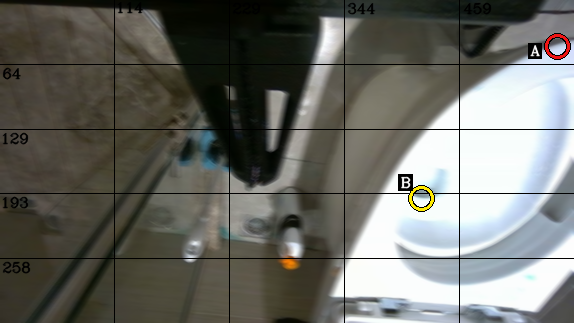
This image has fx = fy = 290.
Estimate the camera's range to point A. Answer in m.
0.302 meters

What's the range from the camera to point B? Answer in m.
0.635 meters

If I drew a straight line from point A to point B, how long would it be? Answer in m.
0.389 meters

